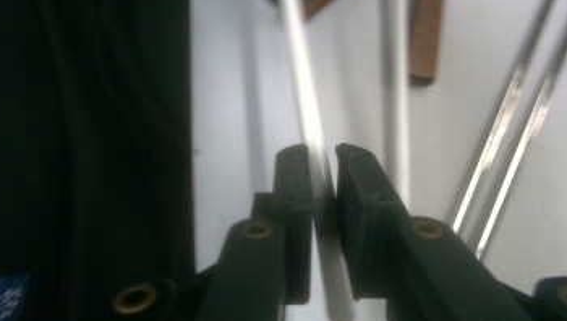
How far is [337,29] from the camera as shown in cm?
18.1

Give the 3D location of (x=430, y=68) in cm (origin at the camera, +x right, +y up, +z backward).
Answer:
(7.1, 4.5, -16.8)

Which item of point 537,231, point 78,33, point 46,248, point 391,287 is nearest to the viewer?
point 391,287

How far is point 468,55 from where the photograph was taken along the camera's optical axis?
18.0 centimetres

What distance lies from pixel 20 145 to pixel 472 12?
0.842 feet

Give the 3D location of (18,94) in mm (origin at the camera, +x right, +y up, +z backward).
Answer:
(-152, 38, -202)

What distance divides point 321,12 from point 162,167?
117mm

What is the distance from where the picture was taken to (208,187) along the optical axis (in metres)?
0.165

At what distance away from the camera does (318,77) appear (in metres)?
0.176

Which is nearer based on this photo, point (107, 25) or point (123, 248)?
point (123, 248)

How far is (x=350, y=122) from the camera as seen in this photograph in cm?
17.2

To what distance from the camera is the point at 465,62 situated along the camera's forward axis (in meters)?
0.179

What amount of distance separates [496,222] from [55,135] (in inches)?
9.37

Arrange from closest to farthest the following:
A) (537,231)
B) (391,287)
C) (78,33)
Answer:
(391,287) → (537,231) → (78,33)

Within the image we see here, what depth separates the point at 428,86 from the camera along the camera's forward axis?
0.176m

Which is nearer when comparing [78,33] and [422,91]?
[422,91]

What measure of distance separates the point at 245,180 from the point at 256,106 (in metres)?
0.037

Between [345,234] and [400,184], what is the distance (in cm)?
8.9

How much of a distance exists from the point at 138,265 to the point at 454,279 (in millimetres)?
156

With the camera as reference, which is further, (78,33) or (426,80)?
(78,33)

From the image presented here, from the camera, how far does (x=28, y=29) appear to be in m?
0.220

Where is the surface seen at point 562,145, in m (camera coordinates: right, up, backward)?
(0.140, 0.008, -0.172)

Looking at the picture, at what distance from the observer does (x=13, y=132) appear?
195 mm
